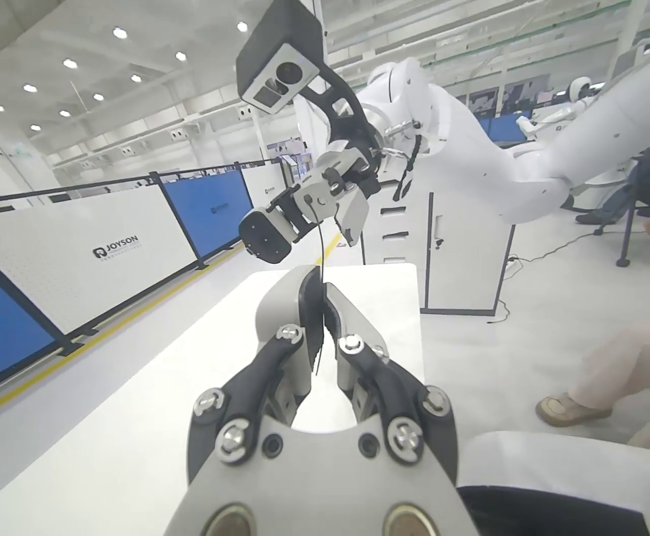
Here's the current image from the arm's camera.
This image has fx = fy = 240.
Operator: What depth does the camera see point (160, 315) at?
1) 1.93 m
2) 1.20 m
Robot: 1) 1.93 m
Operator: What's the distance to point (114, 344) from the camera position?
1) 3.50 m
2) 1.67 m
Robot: 2) 1.67 m
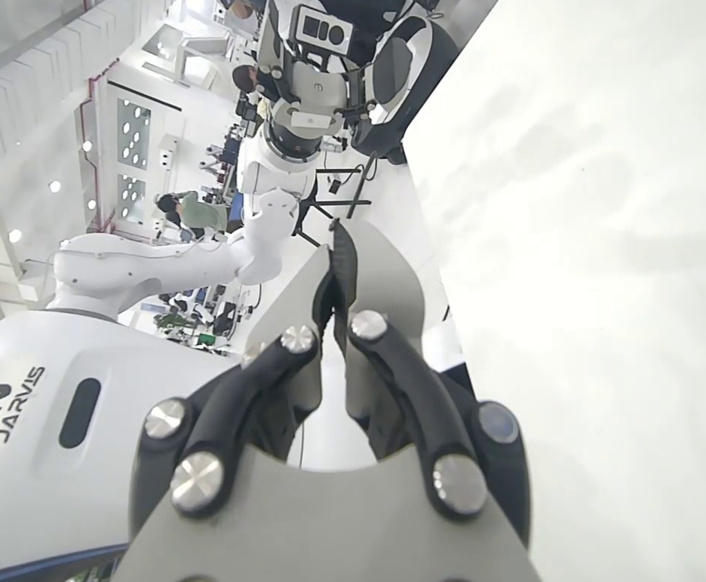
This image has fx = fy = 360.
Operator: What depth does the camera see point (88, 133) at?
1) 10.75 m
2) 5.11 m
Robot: 2) 5.11 m
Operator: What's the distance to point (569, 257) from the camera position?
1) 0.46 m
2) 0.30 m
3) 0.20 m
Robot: 2) 0.30 m
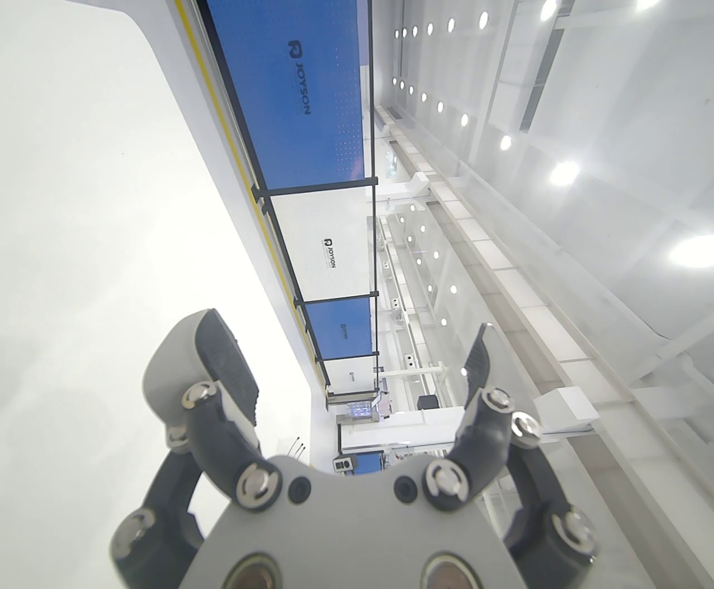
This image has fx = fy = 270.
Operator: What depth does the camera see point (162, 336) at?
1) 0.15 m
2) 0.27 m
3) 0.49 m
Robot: 2) 0.27 m
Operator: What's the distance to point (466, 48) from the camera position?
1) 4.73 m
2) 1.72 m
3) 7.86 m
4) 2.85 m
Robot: 1) 4.73 m
